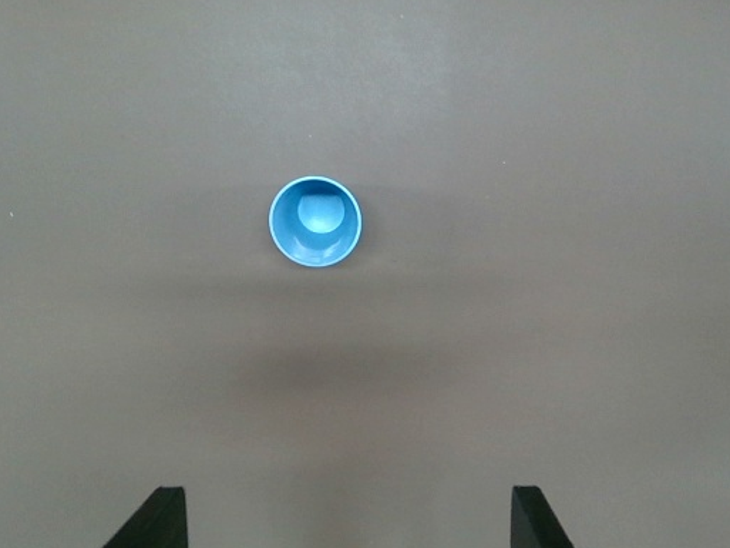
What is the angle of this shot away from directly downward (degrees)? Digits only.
13
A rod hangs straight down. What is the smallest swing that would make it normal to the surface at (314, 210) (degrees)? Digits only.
3
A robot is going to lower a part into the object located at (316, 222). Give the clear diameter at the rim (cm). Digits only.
7.7
